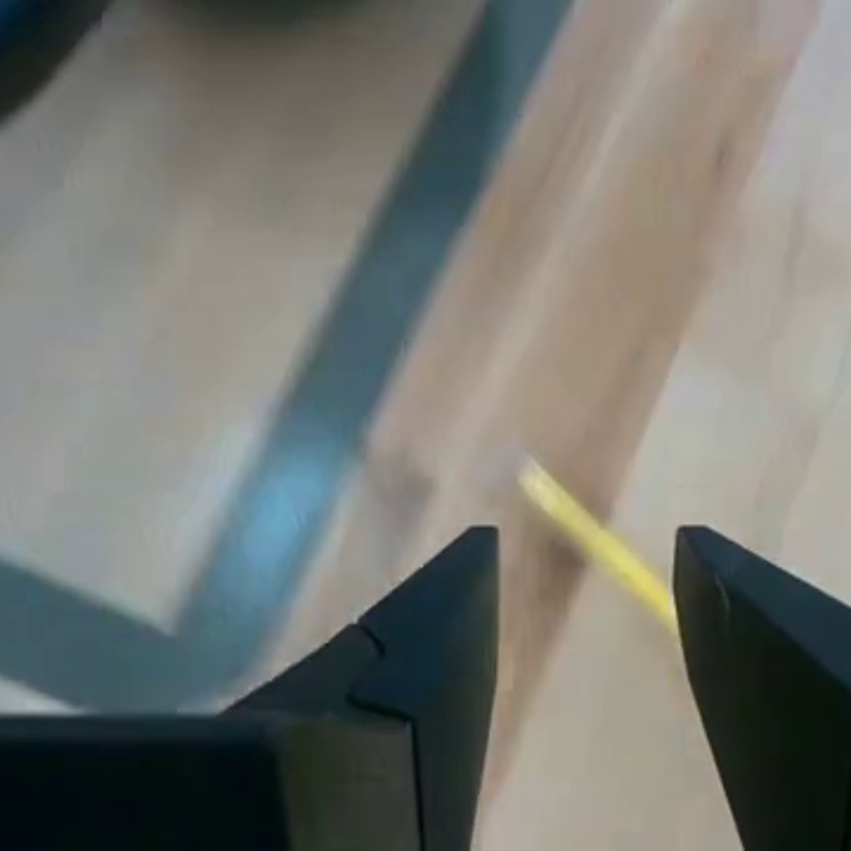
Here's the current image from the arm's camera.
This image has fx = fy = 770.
the yellow straw left or right of hand = Right
approach-axis distance from the jaw tips to the yellow straw = 82 mm
